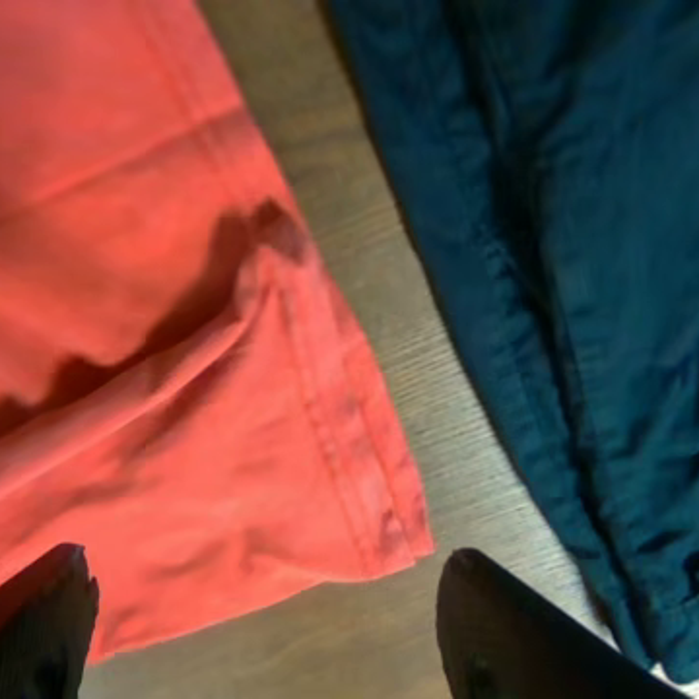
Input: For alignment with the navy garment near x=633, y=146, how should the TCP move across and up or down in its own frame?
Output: right: 11.1 centimeters, up: 4.8 centimeters
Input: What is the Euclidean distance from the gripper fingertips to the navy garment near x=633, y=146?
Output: approx. 17.6 centimeters
